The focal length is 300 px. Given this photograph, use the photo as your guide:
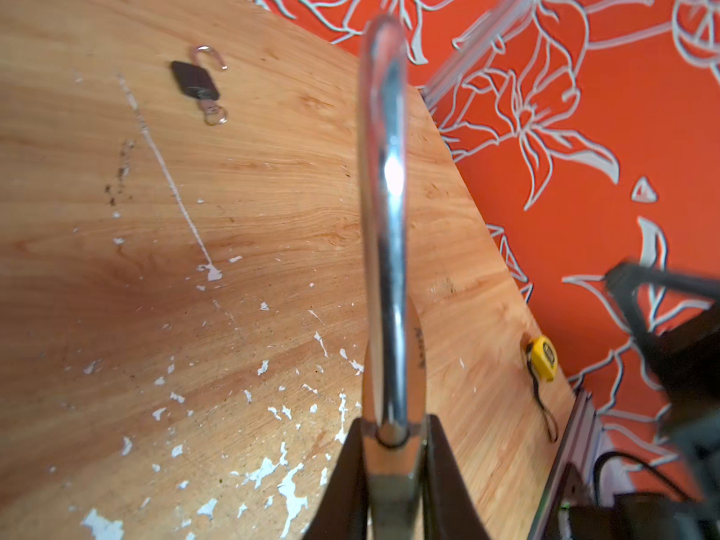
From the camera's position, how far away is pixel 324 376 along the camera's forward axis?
262 millimetres

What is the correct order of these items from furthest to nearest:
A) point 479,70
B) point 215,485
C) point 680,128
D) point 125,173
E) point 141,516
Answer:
point 479,70 → point 680,128 → point 125,173 → point 215,485 → point 141,516

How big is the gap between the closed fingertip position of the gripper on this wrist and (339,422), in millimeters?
174

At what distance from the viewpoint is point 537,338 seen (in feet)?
1.629

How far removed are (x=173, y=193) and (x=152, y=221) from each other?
1.17 inches

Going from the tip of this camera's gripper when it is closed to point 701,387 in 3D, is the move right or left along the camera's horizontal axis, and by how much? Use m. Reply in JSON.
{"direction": "right", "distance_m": 0.170}

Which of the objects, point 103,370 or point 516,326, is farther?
point 516,326

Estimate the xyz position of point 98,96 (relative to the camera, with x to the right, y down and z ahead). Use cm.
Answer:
(-19.5, -12.3, 24.6)

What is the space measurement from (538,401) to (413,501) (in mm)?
494

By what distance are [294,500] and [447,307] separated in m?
0.276

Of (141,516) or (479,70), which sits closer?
(141,516)

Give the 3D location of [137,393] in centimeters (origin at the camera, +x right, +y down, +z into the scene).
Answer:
(-12.6, 6.6, 19.1)

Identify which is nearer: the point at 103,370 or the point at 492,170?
the point at 103,370

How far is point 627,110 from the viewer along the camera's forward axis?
48.5 cm

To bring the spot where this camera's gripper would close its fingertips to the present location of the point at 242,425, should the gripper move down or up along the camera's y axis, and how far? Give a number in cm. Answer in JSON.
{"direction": "down", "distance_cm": 4.8}

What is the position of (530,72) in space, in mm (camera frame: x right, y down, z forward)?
(360, -388, 588)

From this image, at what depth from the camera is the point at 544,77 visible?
0.571 metres

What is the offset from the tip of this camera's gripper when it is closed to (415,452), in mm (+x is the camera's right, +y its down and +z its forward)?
(3, -10, -29)

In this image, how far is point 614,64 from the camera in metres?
0.489

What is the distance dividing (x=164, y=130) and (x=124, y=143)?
0.033 meters

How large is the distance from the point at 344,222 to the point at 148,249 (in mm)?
187

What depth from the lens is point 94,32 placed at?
26.5 centimetres

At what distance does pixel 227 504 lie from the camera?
19.4 centimetres

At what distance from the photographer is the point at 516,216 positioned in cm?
64.8

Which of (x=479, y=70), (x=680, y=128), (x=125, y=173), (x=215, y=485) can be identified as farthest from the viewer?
(x=479, y=70)

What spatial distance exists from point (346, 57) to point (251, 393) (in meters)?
0.529

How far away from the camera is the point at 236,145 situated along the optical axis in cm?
30.6
